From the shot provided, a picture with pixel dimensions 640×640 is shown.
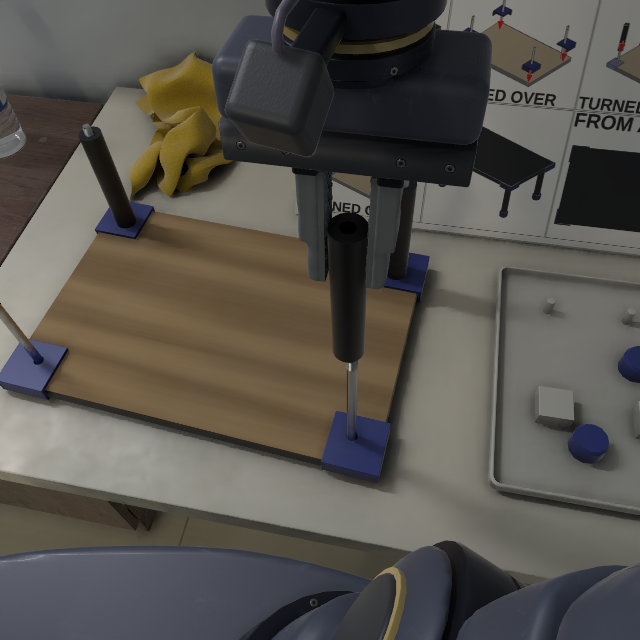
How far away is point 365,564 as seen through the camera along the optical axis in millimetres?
1269

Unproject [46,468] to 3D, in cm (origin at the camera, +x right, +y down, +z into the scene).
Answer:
(-24.3, 13.2, 54.5)

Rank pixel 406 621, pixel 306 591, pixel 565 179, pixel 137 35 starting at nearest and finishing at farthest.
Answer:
pixel 406 621 < pixel 306 591 < pixel 565 179 < pixel 137 35

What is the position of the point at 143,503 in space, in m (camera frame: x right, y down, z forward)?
(-0.154, 0.160, 0.536)

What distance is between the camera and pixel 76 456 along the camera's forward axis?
0.550m

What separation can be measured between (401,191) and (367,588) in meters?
0.178

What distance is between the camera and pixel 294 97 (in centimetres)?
16.8

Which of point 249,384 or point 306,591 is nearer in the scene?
point 306,591

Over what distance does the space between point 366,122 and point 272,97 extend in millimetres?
88

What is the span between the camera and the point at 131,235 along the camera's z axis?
67.7cm

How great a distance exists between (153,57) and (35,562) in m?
0.654

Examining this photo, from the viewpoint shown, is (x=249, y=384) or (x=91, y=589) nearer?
(x=91, y=589)

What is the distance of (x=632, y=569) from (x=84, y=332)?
1.827ft

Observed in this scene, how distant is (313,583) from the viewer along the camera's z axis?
41.6 cm

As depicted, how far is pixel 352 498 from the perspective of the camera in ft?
1.702

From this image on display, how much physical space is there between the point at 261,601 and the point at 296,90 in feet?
1.150

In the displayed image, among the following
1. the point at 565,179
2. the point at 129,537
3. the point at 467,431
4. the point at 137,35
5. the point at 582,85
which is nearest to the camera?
the point at 467,431

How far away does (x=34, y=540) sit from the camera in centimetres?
132.3

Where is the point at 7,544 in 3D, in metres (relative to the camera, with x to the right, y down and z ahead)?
(-0.673, 0.484, 1.321)

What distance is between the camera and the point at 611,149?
0.615 m

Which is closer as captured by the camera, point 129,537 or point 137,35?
point 137,35

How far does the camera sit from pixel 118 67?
0.848 meters

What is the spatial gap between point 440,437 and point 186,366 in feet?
0.802
